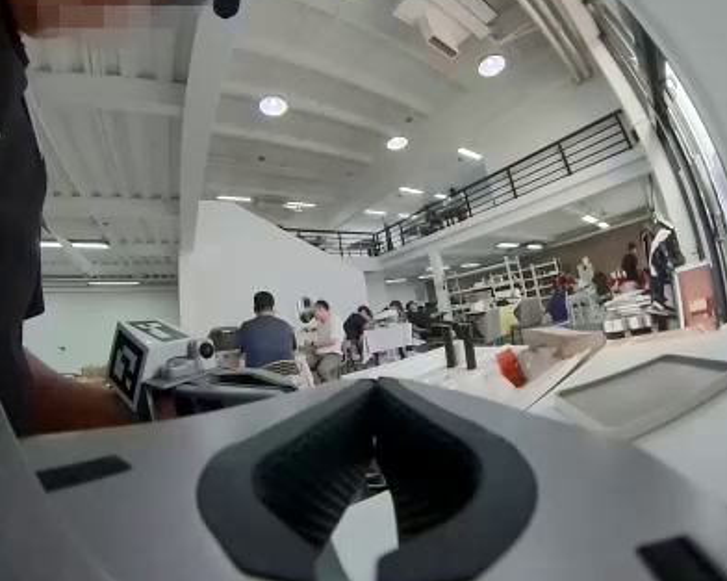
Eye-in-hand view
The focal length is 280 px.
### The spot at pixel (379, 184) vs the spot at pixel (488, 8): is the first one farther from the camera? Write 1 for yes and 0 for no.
1

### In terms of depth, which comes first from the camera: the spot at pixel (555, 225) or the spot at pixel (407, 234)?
The spot at pixel (555, 225).

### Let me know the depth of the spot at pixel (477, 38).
3.60 m.

